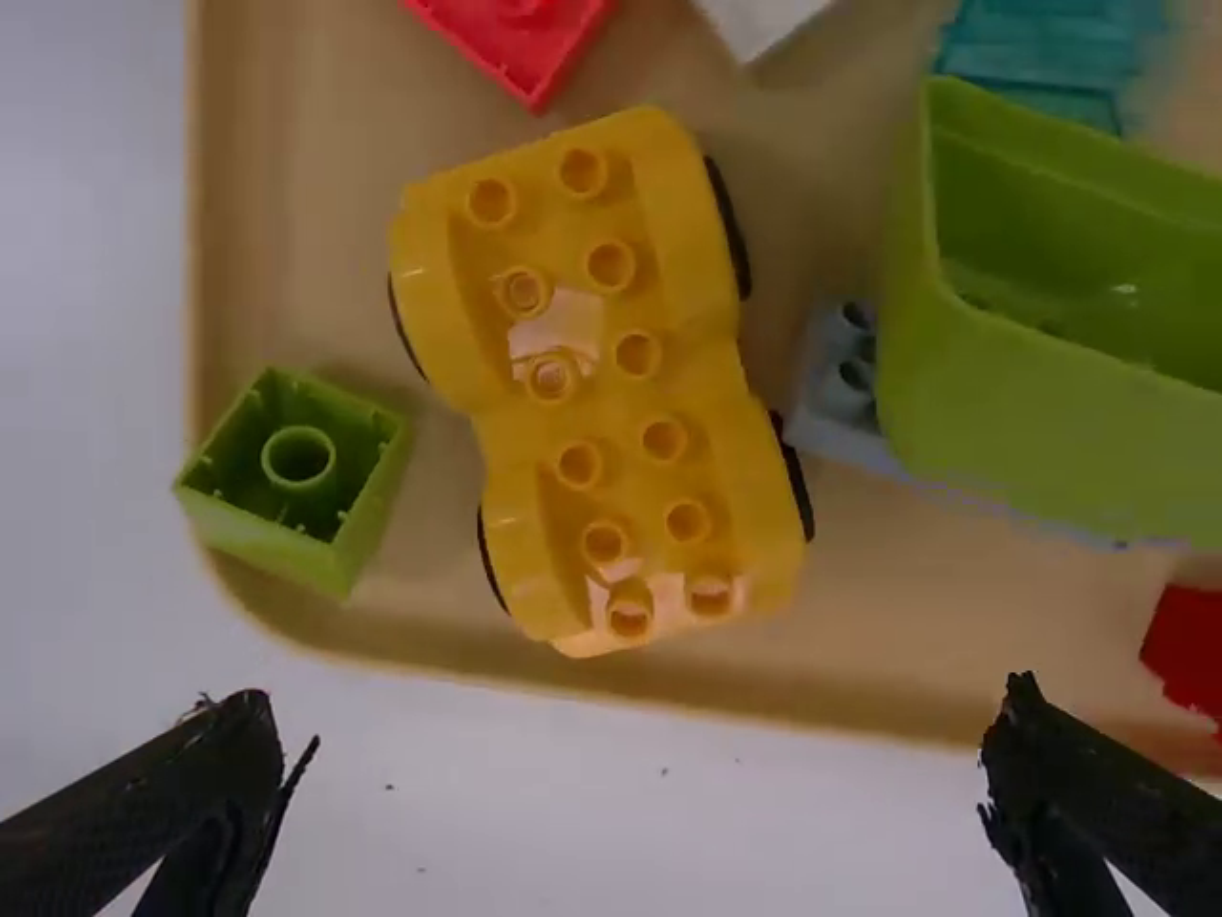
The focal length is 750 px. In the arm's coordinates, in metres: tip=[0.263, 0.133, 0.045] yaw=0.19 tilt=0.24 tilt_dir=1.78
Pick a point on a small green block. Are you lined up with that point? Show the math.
Small green block: at (298, 480)
Where the gripper would land: (631, 610)
Error right in the image: about -0.069 m
Error up in the image: about 0.018 m
Image right, in the arm's axes = (cos(yaw), sin(yaw)) = (cos(0.19), sin(0.19)) = (0.982, 0.189)
Image up, in the arm's axes = (-sin(yaw), cos(yaw)) = (-0.189, 0.982)
Move = error right * image right + error up * image up = -0.069 * (0.982, 0.189) + 0.018 * (-0.189, 0.982) = (-0.071, 0.005) m
Goal = tip + move = (0.263, 0.133) + (-0.071, 0.005) = (0.192, 0.138) m
Length of the move = sqrt((-0.071)^2 + 0.005^2) = 0.071 m
Lined up (within 0.02 m)? 0.071 >= 0.02, so no
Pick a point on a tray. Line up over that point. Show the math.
Tray: at (898, 621)
Where the gripper would land: (631, 610)
Error right in the image: about 0.062 m
Error up in the image: about -0.019 m
Image right, in the arm's axes = (cos(yaw), sin(yaw)) = (cos(0.19), sin(0.19)) = (0.982, 0.189)
Image up, in the arm's axes = (-sin(yaw), cos(yaw)) = (-0.189, 0.982)
Move = error right * image right + error up * image up = 0.062 * (0.982, 0.189) + (-0.019) * (-0.189, 0.982) = (0.064, -0.007) m
Goal = tip + move = (0.263, 0.133) + (0.064, -0.007) = (0.327, 0.126) m
Length of the move = sqrt(0.064^2 + (-0.007)^2) = 0.064 m
Already lined up (within 0.02 m)? 0.064 >= 0.02, so no
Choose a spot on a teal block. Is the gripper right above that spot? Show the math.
Teal block: at (1047, 48)
Where the gripper would land: (631, 610)
Error right in the image: about 0.074 m
Error up in the image: about 0.098 m
Image right, in the arm's axes = (cos(yaw), sin(yaw)) = (cos(0.19), sin(0.19)) = (0.982, 0.189)
Image up, in the arm's axes = (-sin(yaw), cos(yaw)) = (-0.189, 0.982)
Move = error right * image right + error up * image up = 0.074 * (0.982, 0.189) + 0.098 * (-0.189, 0.982) = (0.054, 0.110) m
Goal = tip + move = (0.263, 0.133) + (0.054, 0.110) = (0.317, 0.243) m
Length of the move = sqrt(0.054^2 + 0.110^2) = 0.123 m
Lined up (within 0.02 m)? 0.123 >= 0.02, so no
